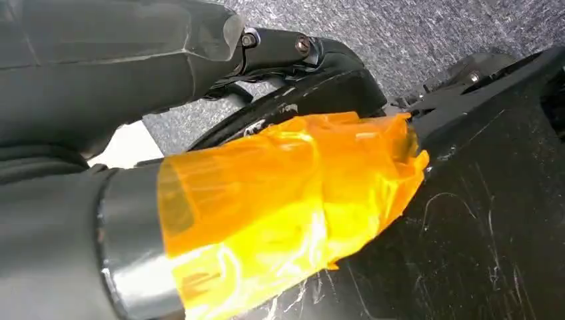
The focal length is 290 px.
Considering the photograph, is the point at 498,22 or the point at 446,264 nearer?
the point at 446,264

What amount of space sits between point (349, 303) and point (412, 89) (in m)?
0.15

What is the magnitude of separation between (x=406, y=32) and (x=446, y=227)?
139 millimetres

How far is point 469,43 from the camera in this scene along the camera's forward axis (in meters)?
0.14

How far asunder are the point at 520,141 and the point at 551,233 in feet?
0.05

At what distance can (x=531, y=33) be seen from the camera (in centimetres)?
12.3

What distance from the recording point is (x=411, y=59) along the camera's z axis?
150 millimetres

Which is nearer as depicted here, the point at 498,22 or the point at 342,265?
the point at 342,265

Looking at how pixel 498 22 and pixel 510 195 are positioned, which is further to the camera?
pixel 498 22

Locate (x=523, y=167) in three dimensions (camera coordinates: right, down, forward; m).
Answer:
(0.037, 0.000, 0.045)

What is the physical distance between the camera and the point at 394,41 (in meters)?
0.15

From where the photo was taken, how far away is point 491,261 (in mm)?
40

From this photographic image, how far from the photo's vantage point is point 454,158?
1.62 inches

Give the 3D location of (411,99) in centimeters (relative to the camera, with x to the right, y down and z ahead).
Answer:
(6.6, -3.6, 15.6)

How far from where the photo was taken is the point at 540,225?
4.3 centimetres

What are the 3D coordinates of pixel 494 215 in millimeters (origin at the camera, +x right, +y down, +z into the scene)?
(30, 7, 41)

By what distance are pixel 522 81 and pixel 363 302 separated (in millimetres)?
47

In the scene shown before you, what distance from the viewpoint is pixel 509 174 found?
0.04m

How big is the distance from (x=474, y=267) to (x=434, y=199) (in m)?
0.01

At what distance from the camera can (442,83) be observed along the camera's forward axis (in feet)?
0.47
